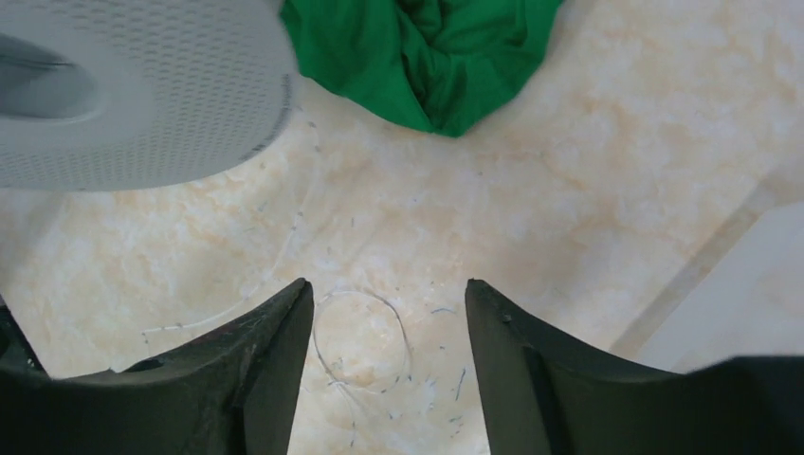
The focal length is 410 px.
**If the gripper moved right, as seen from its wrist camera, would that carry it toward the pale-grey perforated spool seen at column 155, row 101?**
No.

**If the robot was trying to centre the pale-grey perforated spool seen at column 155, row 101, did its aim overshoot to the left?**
No.

